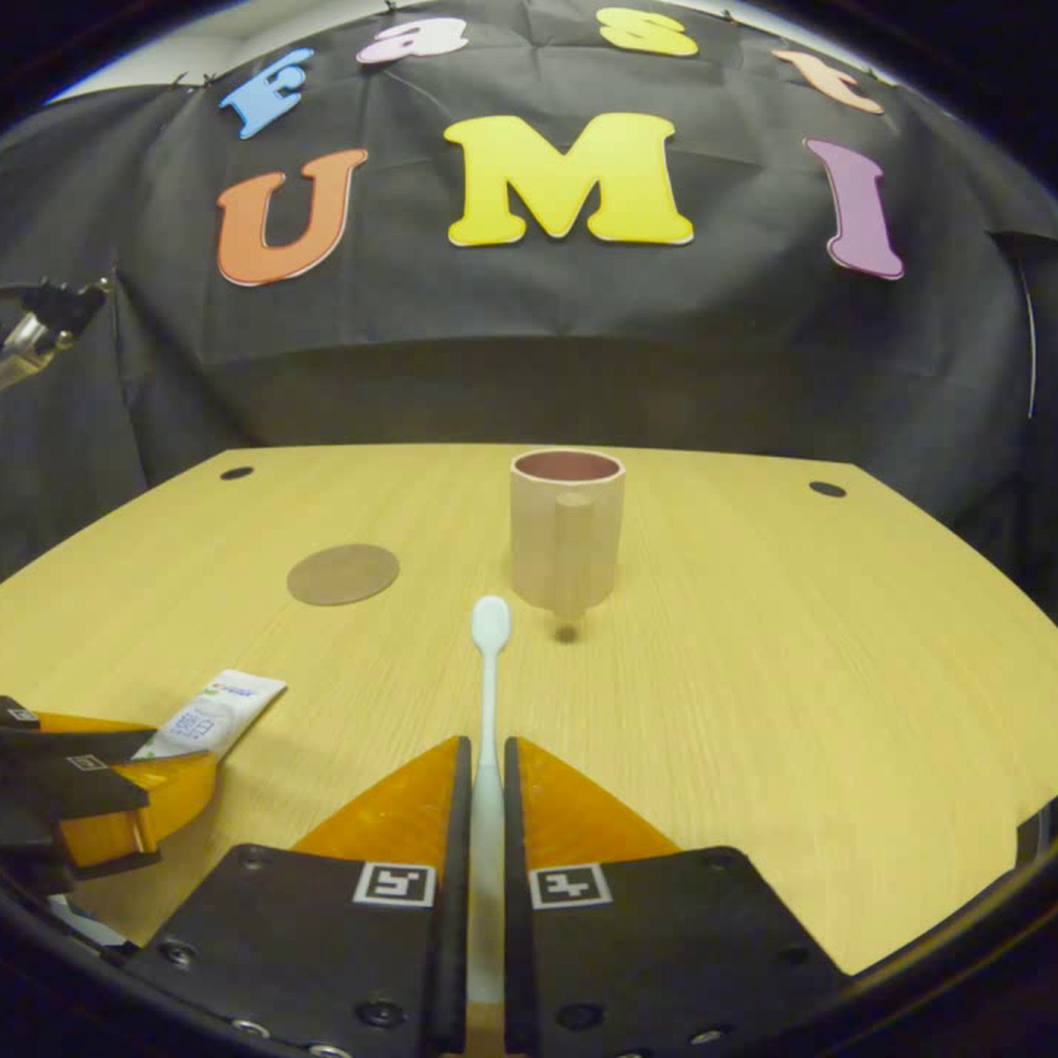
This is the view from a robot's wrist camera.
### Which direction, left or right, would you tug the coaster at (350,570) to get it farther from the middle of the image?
left

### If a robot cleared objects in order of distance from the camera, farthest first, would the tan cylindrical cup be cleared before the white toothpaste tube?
yes

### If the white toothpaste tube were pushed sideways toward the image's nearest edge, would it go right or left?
left

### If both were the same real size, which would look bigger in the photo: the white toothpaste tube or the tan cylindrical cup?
the white toothpaste tube

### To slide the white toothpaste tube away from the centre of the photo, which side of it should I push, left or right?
right

